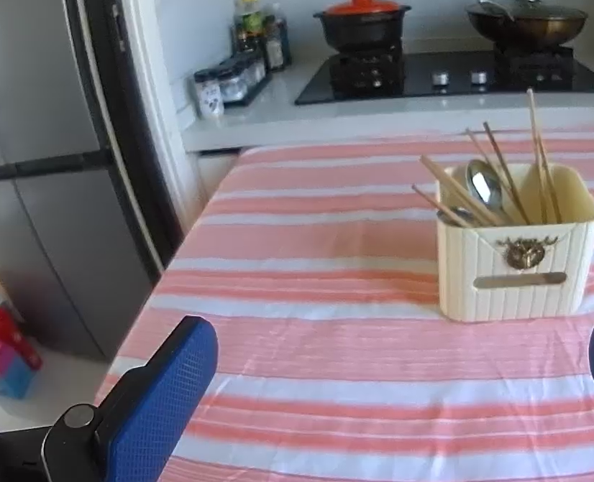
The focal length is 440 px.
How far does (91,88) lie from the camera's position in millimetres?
876

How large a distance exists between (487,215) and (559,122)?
48.4 centimetres

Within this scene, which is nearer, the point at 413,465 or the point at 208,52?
the point at 413,465

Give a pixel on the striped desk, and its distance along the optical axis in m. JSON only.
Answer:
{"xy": [405, 409], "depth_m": 0.378}

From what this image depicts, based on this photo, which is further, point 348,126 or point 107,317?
point 107,317

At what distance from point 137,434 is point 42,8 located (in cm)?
105.5

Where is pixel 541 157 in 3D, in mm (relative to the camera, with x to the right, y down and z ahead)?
(274, -92, 440)

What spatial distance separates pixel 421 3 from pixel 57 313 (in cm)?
159.0

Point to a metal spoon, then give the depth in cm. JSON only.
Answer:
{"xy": [485, 183], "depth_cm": 45.2}

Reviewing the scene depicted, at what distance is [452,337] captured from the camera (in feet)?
1.416

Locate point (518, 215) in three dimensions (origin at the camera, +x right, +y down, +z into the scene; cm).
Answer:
(24.5, -2.6, 45.1)

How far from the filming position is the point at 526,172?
1.476ft

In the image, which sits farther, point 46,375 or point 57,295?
point 46,375

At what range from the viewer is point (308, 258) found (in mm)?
588

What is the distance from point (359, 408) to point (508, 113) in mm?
662

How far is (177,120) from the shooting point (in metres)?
0.942

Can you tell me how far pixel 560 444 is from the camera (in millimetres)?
301

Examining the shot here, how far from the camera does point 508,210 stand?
1.495 ft

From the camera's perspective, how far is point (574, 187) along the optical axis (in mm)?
407
